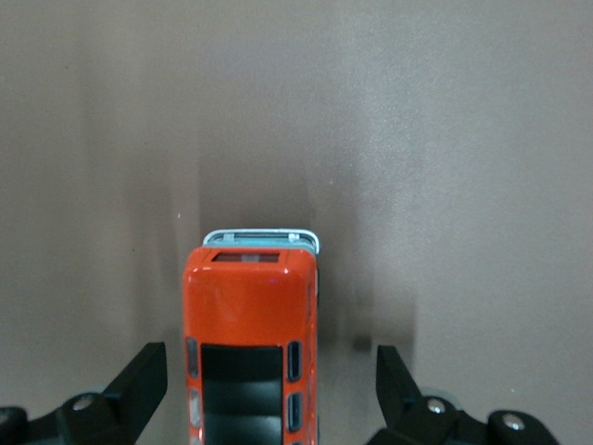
| depth at the spot at (511, 246) | 16.0 cm |
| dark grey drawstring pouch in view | 0 |
| the spot at (353, 362) camera range | 16.8 cm |
